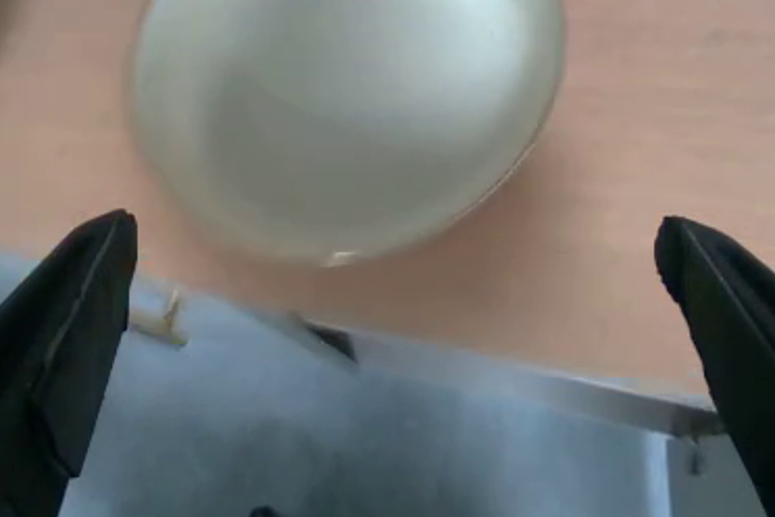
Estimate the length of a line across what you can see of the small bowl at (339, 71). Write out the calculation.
True size: about 15.7 cm
Opposite edges: (134, 71), (561, 71)
Size in pixels = 561 - 134 = 427 px
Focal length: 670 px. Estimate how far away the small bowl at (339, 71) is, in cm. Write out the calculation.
Depth = focal length * true size / size in pixels = 670 * 15.7 / 427 = 24.6 cm
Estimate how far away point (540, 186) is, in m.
0.220
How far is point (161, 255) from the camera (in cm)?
23.5
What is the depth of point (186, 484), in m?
0.991
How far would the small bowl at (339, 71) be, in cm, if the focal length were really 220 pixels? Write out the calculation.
Depth = focal length * true size / size in pixels = 220 * 15.7 / 427 = 8.1 cm
